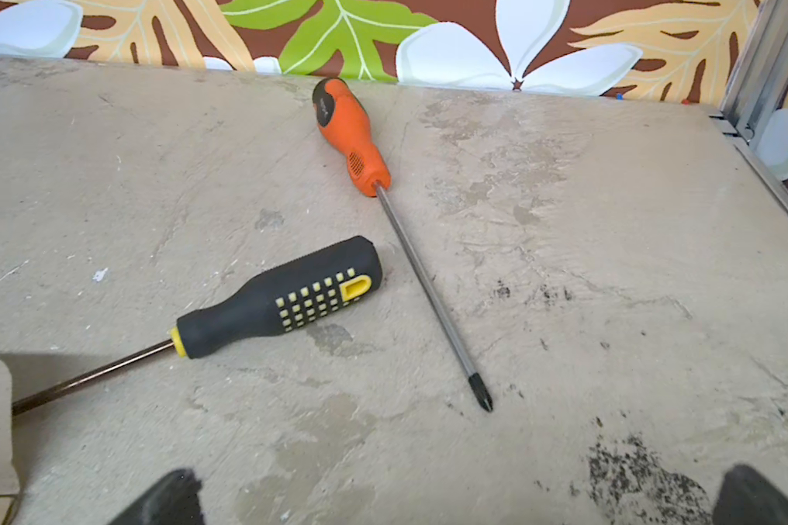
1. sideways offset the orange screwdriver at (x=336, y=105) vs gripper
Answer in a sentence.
The lateral move that lines the hand up with the orange screwdriver at (x=336, y=105) is 8.3 cm left.
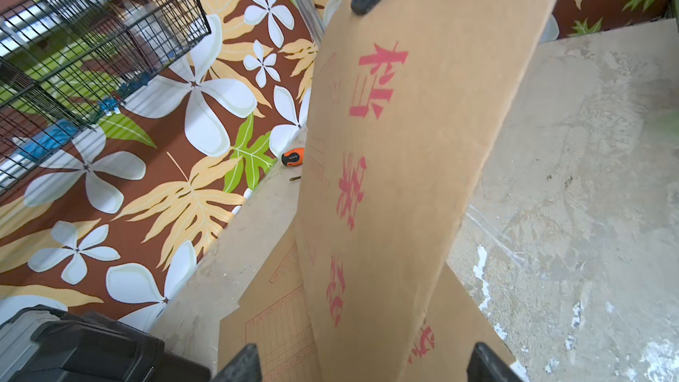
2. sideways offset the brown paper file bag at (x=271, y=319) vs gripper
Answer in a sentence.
The lateral move that lines the hand up with the brown paper file bag at (x=271, y=319) is 13.8 cm left.
